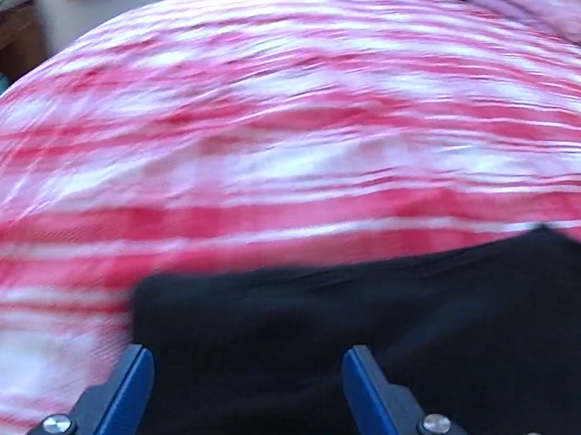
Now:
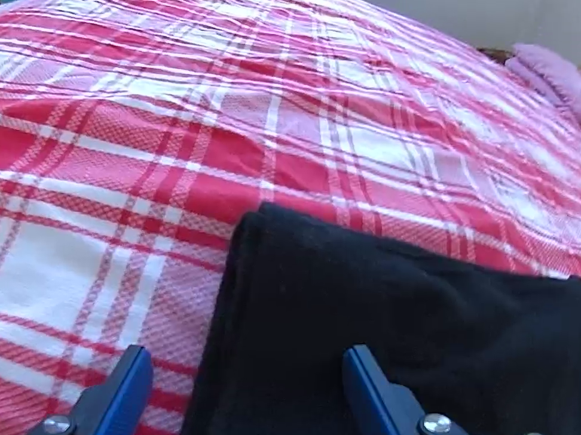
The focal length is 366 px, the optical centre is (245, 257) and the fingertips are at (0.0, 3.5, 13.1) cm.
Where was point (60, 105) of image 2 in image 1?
[13, 225]
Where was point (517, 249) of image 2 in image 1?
[456, 217]
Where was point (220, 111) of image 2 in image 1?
[138, 184]
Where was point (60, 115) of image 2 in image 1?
[15, 233]
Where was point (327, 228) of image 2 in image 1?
[200, 279]
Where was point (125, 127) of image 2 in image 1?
[60, 230]
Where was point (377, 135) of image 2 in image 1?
[292, 149]
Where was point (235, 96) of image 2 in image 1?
[152, 164]
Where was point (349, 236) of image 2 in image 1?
[221, 280]
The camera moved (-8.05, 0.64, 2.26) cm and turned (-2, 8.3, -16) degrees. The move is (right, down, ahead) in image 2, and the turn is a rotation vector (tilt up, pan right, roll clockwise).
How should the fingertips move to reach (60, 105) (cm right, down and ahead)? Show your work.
In image 1: (13, 225)
Lens distortion: too large to triangulate
Estimated depth: about 18.3 cm
Right of the camera: about -11.0 cm
Down from the camera: about -9.0 cm
Offset = (right, down, depth) - fingertips = (-11.0, -9.0, 18.3) - (0.0, 3.5, 13.1) = (-11.0, -12.5, 5.2) cm
If I closed now, would that point be between the fingertips? no
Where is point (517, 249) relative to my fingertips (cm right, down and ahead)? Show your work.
In image 1: (456, 217)
Lens distortion: too large to triangulate
Estimated depth: about 20.3 cm
Right of the camera: about 18.9 cm
Down from the camera: about -0.6 cm
Offset = (right, down, depth) - fingertips = (18.9, -0.6, 20.3) - (0.0, 3.5, 13.1) = (18.9, -4.1, 7.2) cm
If I closed now, would that point be between the fingertips? no
